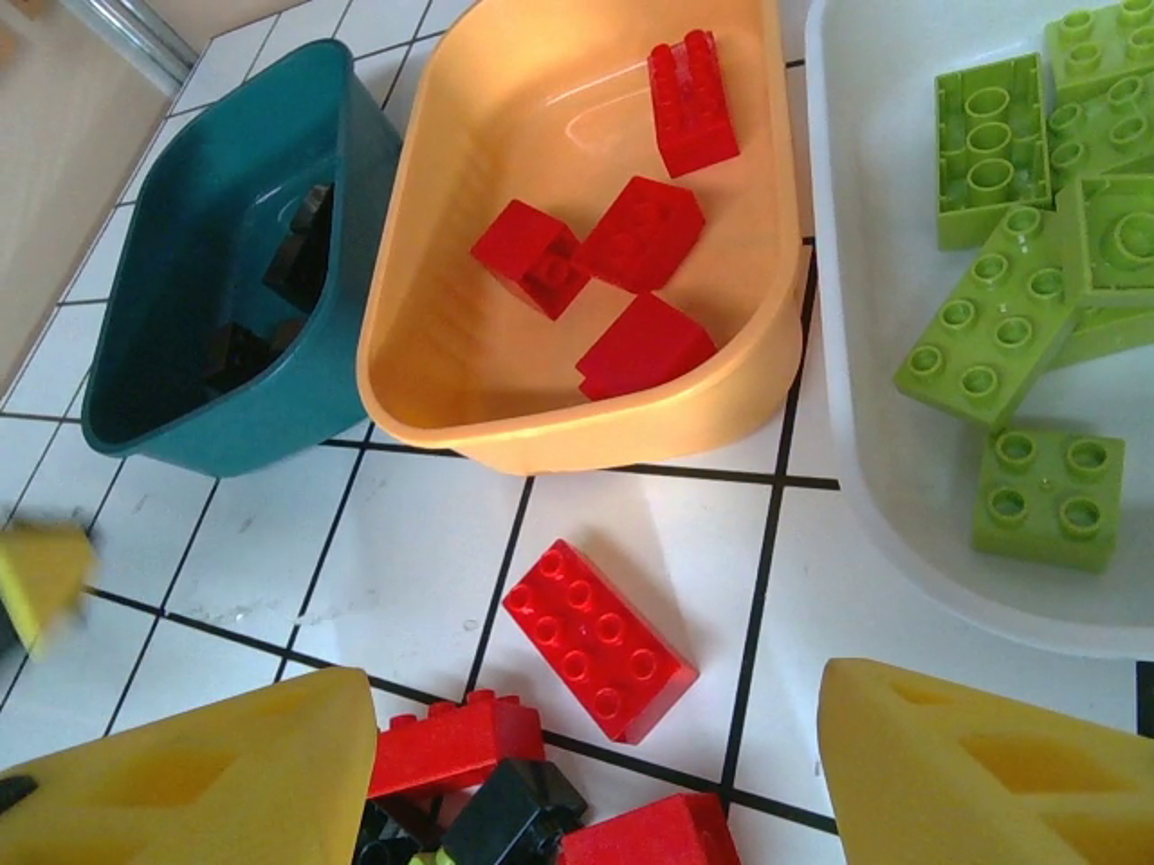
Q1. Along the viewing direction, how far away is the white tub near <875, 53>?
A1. 0.259 meters

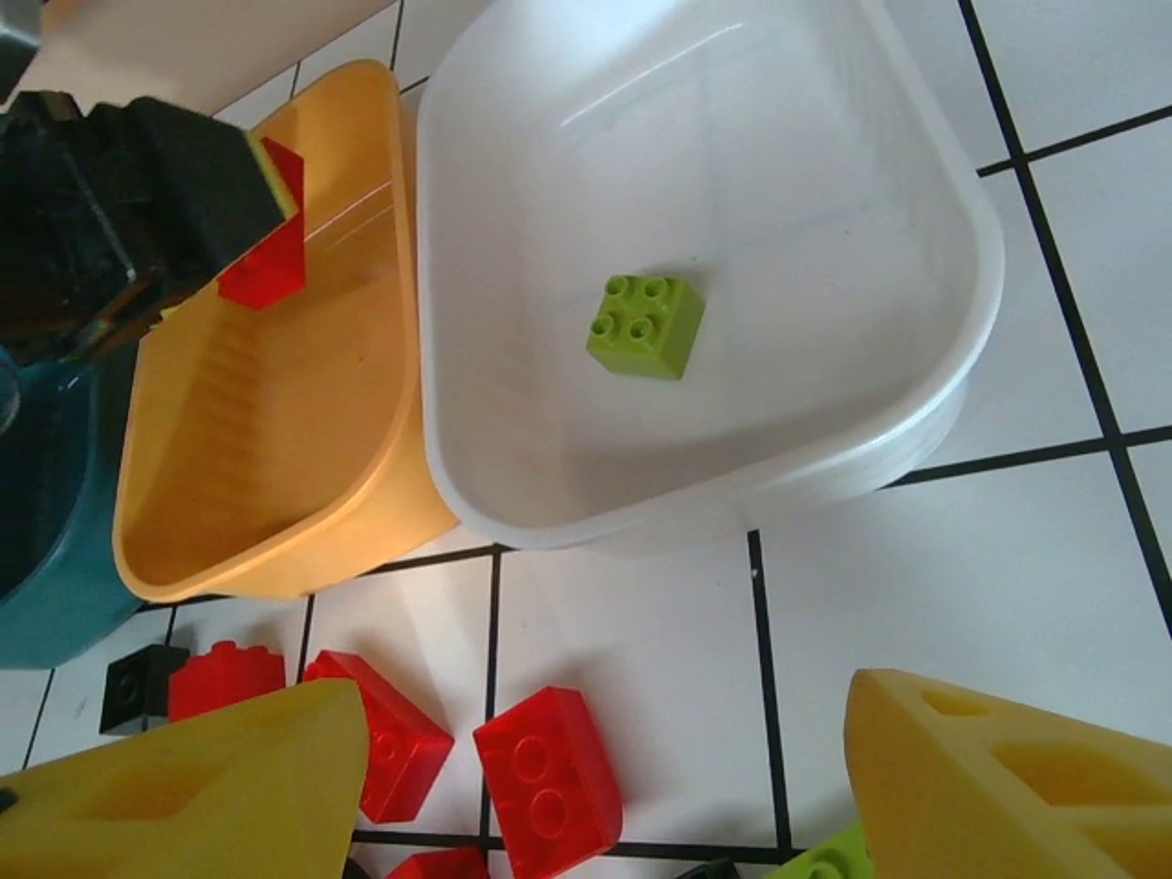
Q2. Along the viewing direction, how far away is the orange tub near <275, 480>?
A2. 0.353 meters

